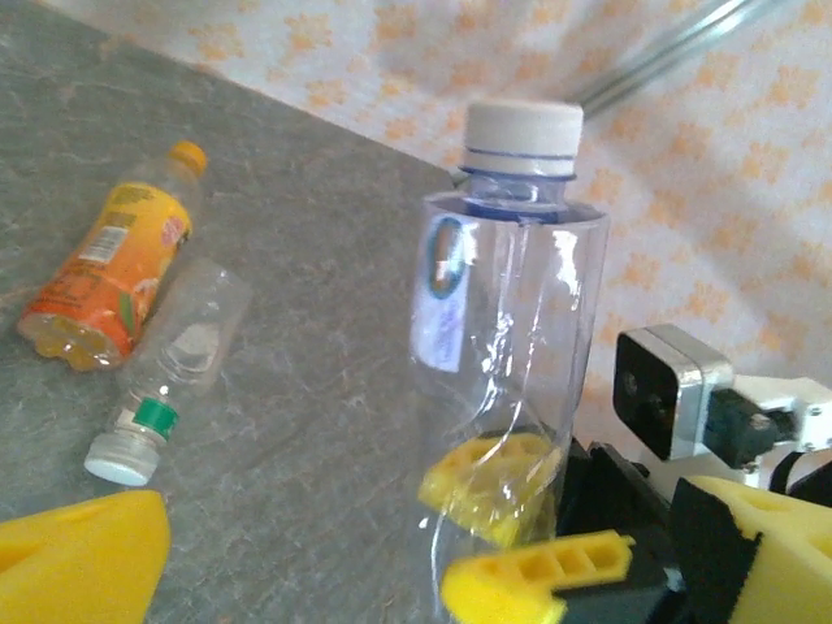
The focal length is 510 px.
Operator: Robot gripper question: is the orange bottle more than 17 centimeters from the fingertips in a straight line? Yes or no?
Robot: Yes
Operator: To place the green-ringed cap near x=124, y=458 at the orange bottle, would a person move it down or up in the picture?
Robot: up
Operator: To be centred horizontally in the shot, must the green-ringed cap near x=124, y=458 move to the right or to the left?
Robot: right
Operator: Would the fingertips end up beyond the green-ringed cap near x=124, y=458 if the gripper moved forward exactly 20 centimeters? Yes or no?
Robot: Yes
